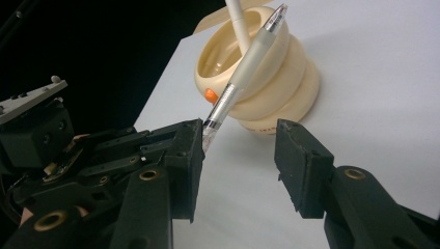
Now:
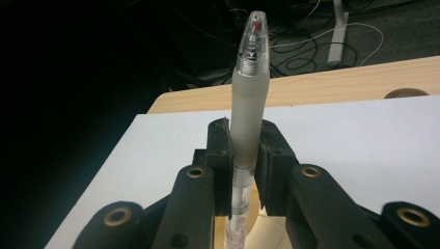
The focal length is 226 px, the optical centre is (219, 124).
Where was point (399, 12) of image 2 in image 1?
out of view
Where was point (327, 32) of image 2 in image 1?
out of view
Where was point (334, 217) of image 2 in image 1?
on the gripper
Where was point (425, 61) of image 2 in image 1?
out of view
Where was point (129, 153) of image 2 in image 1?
[175, 69]
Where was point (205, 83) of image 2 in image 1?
hidden
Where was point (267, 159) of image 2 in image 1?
on the gripper
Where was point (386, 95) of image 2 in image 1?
out of view
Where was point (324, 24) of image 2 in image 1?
out of view
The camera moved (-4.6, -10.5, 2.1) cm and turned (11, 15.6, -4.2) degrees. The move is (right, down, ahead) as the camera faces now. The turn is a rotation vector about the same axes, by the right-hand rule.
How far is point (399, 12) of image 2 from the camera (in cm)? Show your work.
In image 1: out of view, so can't triangulate
Depth by eye ≈ 126.3 cm
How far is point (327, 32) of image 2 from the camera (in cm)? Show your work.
In image 1: out of view, so can't triangulate
Depth by eye ≈ 146.8 cm
